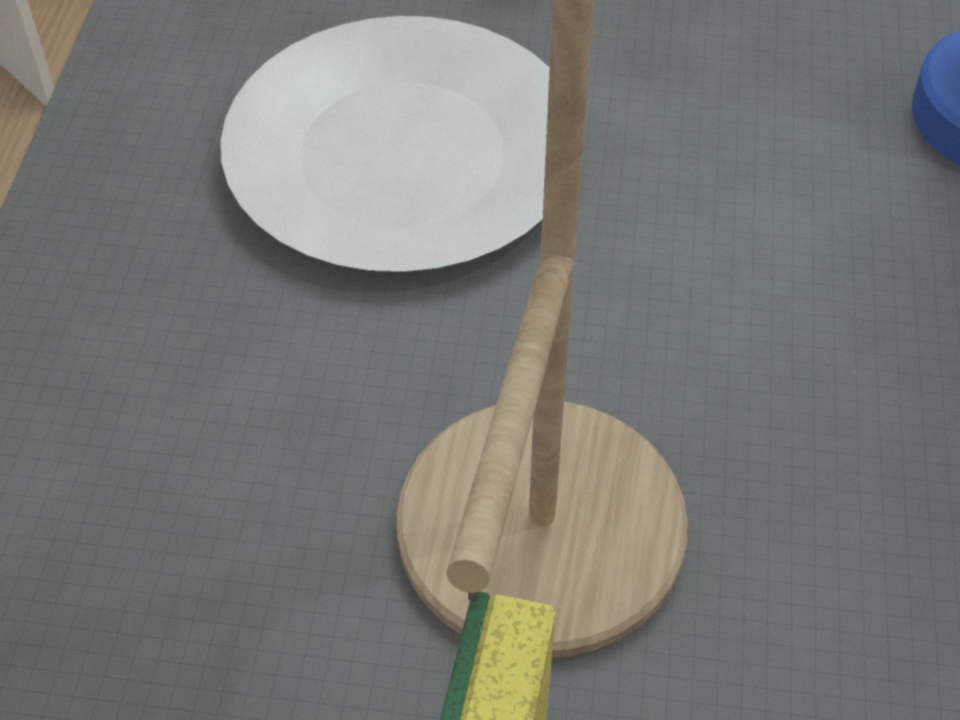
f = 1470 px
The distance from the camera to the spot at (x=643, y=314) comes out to 33.9 inches.
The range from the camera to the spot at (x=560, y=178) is 21.8 inches.
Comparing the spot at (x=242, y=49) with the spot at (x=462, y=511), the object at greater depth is the spot at (x=242, y=49).
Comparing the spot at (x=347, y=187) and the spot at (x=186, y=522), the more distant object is the spot at (x=347, y=187).
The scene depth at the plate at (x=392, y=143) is 37.0 inches.
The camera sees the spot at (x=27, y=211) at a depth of 35.9 inches.
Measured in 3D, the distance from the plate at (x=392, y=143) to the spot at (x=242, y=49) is 5.6 inches.
